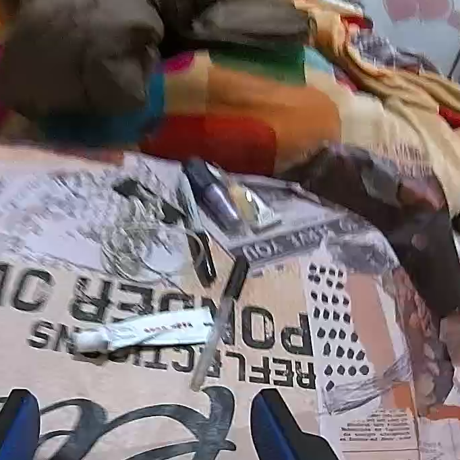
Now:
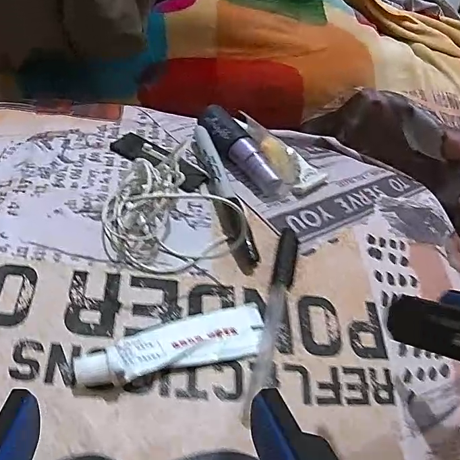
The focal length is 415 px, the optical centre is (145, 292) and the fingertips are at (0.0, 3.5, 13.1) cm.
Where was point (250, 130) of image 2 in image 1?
[222, 179]
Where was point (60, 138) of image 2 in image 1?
[73, 177]
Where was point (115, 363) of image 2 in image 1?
[103, 337]
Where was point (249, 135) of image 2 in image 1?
[221, 183]
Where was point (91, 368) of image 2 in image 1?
[86, 341]
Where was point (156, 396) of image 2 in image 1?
[130, 364]
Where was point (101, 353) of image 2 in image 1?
[94, 332]
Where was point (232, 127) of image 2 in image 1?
[207, 176]
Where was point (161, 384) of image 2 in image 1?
[134, 356]
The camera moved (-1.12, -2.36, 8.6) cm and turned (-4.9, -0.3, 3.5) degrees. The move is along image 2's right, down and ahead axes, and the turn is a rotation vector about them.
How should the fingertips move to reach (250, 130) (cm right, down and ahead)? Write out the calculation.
Same point in image 1: (222, 179)
Lens distortion: too large to triangulate
Estimated depth ~ 28.7 cm
Right of the camera ~ 7.9 cm
Down from the camera ~ -12.1 cm
Offset = (right, down, depth) - fingertips = (7.9, -12.1, 28.7) - (0.0, 3.5, 13.1) = (7.9, -15.6, 15.6) cm
Between the fingers? no
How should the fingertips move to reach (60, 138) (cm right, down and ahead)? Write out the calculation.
Same point in image 1: (73, 177)
Lens distortion: too large to triangulate
Estimated depth ~ 29.9 cm
Right of the camera ~ -6.5 cm
Down from the camera ~ -11.8 cm
Offset = (right, down, depth) - fingertips = (-6.5, -11.8, 29.9) - (0.0, 3.5, 13.1) = (-6.5, -15.3, 16.8) cm
Between the fingers? no
